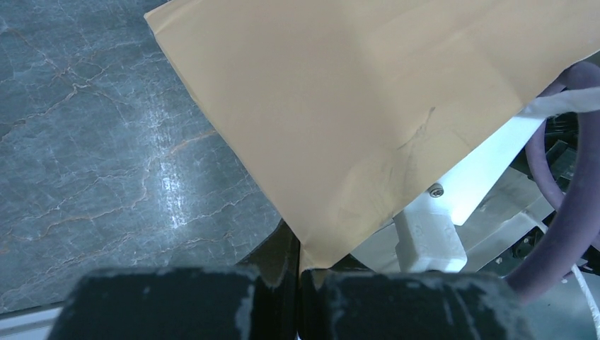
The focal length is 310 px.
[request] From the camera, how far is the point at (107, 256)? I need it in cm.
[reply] 32.7 centimeters or so.
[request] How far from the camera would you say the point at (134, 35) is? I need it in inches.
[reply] About 11.6 inches from the camera.
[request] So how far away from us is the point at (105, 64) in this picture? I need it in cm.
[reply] 29.1 centimeters or so.
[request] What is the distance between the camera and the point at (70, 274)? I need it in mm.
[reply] It's about 319 millimeters away.
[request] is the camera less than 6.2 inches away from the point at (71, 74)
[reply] no
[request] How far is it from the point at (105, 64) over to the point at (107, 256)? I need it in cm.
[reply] Estimated: 19.9 centimeters.
